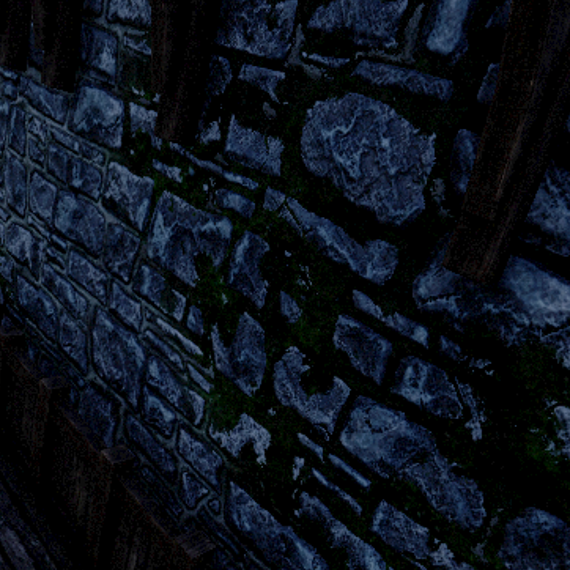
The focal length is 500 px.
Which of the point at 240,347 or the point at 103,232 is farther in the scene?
the point at 103,232

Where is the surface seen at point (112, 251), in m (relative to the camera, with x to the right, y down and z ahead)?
(-1.29, -0.24, 4.23)

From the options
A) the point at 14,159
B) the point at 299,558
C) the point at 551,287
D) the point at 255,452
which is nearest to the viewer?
the point at 551,287

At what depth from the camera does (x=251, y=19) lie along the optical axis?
9.89 ft

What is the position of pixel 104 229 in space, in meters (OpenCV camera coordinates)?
(-1.36, -0.41, 4.30)

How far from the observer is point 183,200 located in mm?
3539

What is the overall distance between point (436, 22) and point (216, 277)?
1903 millimetres

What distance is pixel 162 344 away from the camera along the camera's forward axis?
3.78m

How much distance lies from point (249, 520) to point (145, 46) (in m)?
3.23

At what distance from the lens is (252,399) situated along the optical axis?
10.2 ft

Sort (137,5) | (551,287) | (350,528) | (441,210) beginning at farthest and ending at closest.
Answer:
(137,5) → (350,528) → (441,210) → (551,287)

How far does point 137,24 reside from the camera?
12.6 ft

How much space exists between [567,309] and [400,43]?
1.40 meters

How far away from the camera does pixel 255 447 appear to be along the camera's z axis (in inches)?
122

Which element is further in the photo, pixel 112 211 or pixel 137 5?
pixel 112 211

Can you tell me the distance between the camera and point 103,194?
14.1 ft

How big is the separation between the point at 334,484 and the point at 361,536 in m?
0.30

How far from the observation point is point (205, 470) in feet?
11.4

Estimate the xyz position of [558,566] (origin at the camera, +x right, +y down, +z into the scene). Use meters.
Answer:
(1.09, 1.13, 1.79)

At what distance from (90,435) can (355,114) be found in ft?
9.92

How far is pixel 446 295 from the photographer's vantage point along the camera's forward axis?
2.14 metres

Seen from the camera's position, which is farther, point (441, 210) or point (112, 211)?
point (112, 211)

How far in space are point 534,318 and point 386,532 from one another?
4.36 ft
